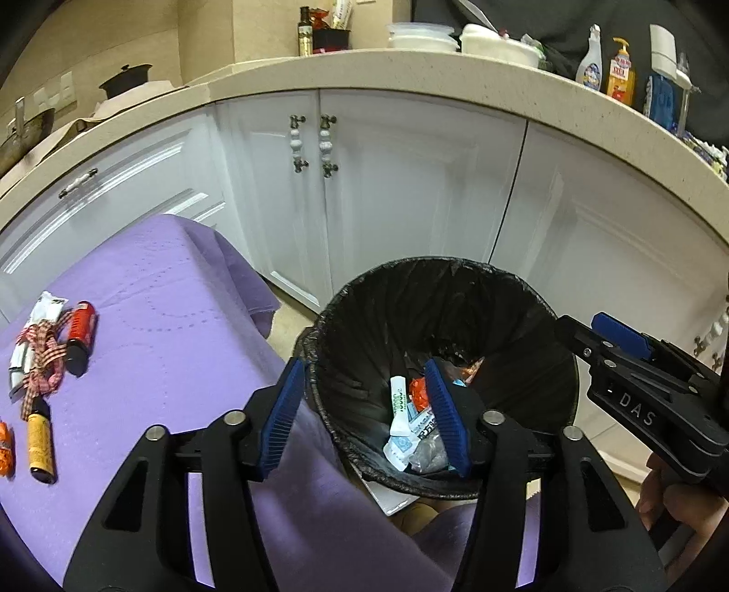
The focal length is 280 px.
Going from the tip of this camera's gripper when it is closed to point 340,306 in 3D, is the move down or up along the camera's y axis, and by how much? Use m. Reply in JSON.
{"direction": "up", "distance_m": 0.024}

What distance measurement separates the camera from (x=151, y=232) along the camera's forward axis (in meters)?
0.261

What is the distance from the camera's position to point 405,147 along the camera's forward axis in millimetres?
372

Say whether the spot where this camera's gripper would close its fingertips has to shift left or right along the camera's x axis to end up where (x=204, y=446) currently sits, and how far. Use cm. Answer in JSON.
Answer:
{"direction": "left", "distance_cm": 4.5}

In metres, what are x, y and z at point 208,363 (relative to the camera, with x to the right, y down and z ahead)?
(-0.096, 0.042, 0.149)

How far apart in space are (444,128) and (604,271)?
29.1 cm

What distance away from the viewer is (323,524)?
0.092 metres

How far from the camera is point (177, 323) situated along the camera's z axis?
0.168 metres

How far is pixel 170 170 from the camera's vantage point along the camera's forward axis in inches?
21.58

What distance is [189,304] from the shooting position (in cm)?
18.2

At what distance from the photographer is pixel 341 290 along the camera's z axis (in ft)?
0.967

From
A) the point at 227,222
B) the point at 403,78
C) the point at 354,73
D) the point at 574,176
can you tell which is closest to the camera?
the point at 574,176

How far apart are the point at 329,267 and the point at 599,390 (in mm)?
625

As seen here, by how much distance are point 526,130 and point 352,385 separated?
36.1cm

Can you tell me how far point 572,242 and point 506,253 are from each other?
10.4 centimetres

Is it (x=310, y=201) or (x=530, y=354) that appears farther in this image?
(x=310, y=201)

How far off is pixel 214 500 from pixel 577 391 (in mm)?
282

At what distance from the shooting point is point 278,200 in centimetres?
63.3

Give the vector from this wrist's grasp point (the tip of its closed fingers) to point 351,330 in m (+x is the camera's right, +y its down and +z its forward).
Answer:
(-0.015, 0.003, 0.173)

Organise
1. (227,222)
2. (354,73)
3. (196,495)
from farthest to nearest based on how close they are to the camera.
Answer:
1. (227,222)
2. (354,73)
3. (196,495)

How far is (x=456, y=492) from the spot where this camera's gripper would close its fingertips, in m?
0.130

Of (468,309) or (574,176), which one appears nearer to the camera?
(574,176)

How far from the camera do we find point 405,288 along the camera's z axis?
348 mm

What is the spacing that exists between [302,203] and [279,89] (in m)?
0.259

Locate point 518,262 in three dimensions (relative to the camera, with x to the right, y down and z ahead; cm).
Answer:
(22.3, -4.9, 36.9)

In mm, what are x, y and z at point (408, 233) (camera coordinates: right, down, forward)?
(73, -105, 469)

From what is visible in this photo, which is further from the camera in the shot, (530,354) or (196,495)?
(530,354)
